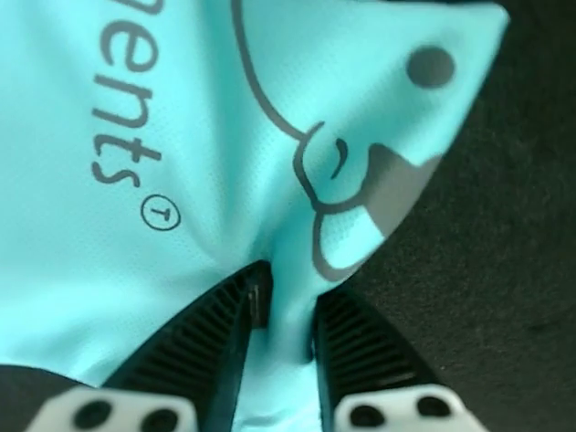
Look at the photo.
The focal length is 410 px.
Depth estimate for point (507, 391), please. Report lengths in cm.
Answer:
about 18.9 cm
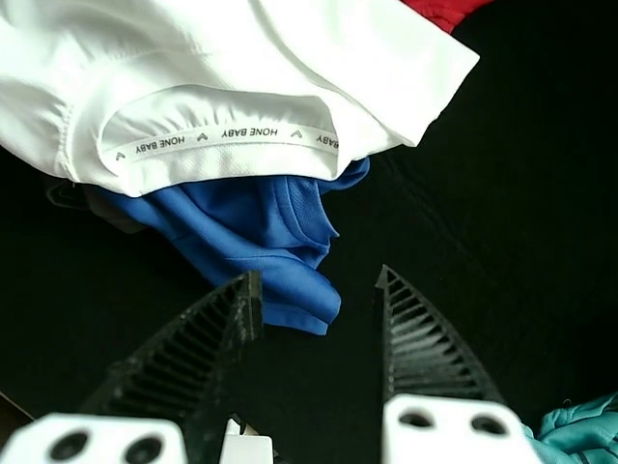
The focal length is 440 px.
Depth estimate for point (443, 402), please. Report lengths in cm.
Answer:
about 7.8 cm
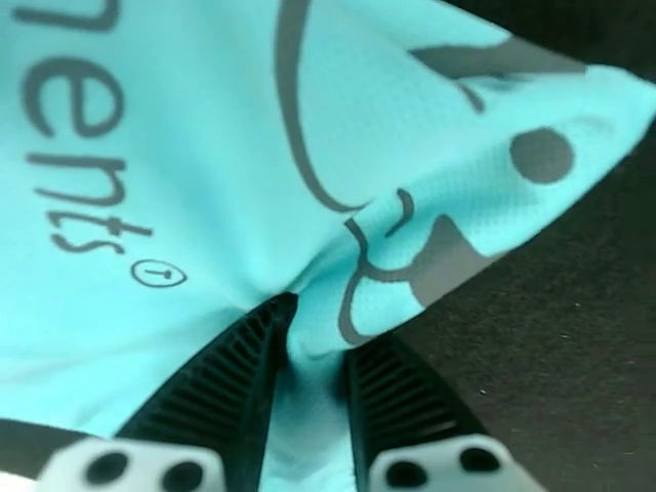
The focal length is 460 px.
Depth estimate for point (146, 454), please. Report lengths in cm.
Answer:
about 7.6 cm
